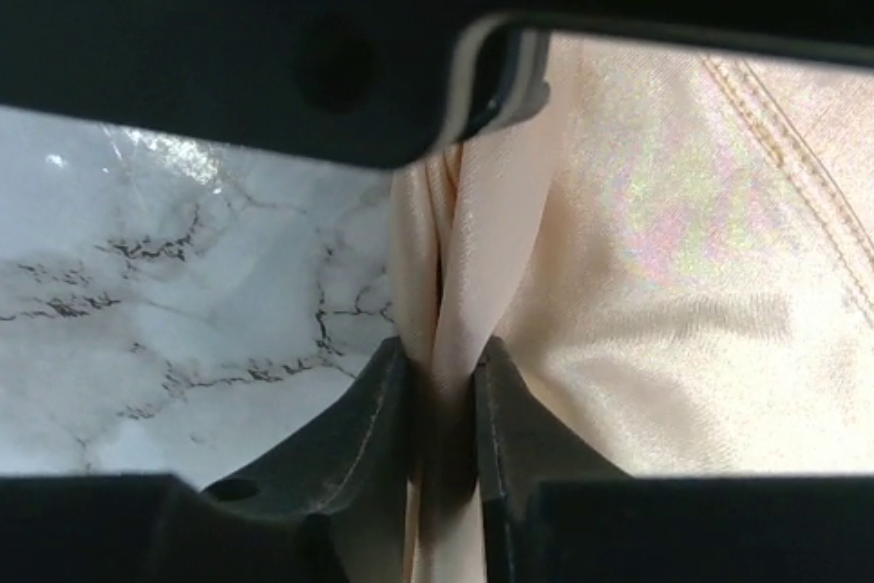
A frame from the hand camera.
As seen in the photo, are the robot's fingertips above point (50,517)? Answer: yes
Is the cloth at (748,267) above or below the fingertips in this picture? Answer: above
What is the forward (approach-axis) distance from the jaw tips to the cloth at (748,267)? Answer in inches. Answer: 0.7 in
